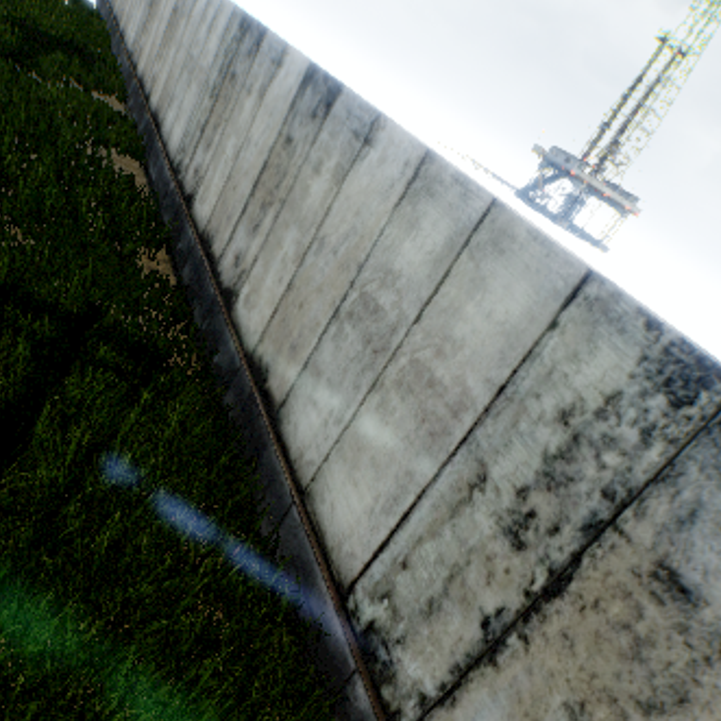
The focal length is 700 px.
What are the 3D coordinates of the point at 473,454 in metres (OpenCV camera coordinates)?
(0.73, 0.64, 4.64)

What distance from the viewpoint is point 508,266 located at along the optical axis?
4.99m

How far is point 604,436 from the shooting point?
3888 mm

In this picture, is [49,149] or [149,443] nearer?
[149,443]

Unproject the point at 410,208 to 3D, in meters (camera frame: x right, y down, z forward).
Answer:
(0.39, -1.24, 6.26)

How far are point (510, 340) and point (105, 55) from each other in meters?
23.4

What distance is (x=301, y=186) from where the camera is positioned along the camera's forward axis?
8368 millimetres

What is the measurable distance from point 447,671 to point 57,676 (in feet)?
7.95

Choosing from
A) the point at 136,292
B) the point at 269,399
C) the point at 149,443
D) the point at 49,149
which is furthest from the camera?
the point at 49,149

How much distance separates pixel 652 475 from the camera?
358 cm

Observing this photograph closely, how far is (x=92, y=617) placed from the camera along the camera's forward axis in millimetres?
4685

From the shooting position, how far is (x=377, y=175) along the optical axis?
22.7 ft

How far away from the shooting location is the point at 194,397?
25.7 ft

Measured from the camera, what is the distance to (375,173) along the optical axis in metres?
6.97

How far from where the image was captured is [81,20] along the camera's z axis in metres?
27.7

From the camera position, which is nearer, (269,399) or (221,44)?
(269,399)

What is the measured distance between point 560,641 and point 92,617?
3206mm

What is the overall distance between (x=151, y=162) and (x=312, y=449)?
37.0 feet

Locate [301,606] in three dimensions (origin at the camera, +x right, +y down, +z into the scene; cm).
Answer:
(-49, 207, 557)

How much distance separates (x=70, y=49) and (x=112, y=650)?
828 inches

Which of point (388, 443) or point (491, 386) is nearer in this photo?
point (491, 386)

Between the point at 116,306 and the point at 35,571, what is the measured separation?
194 inches

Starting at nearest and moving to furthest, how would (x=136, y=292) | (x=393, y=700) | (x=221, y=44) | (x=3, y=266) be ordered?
(x=393, y=700)
(x=3, y=266)
(x=136, y=292)
(x=221, y=44)
